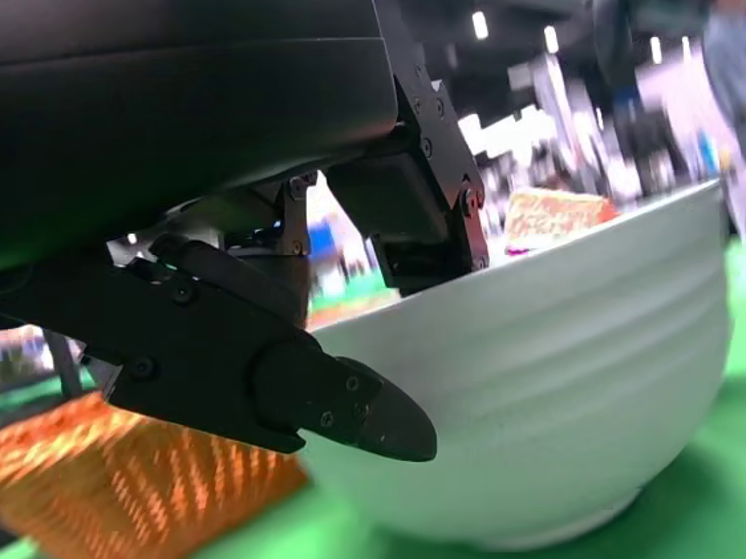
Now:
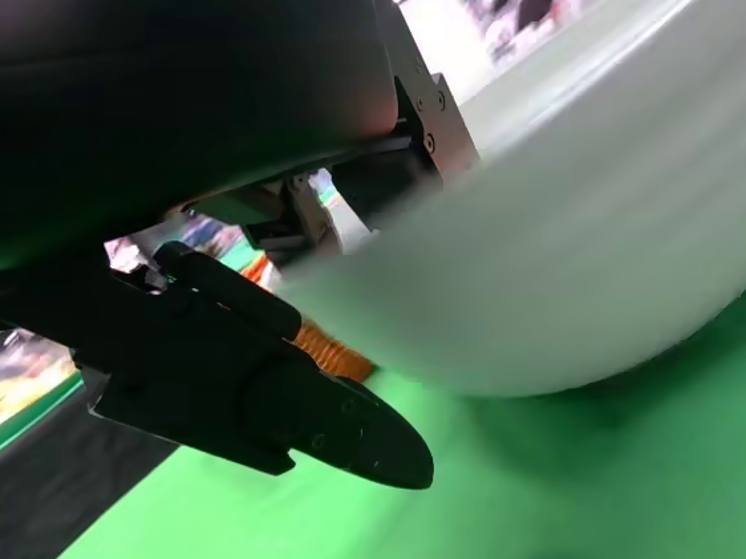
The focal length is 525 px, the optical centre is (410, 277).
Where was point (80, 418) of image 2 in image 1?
out of view
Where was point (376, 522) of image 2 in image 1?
out of view
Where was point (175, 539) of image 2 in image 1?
out of view
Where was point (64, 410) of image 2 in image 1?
out of view
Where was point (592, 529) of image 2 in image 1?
out of view
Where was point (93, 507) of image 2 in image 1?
out of view
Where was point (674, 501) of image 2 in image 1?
out of view
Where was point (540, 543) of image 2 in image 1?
out of view
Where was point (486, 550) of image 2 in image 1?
out of view
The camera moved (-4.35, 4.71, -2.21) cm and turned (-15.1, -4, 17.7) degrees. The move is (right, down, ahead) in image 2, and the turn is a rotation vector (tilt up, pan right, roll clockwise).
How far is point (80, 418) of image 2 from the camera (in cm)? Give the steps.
In image 1: out of view, so can't triangulate
Depth ≈ 72.8 cm
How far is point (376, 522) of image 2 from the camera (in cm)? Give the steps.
In image 1: out of view, so can't triangulate
Depth ≈ 19.9 cm
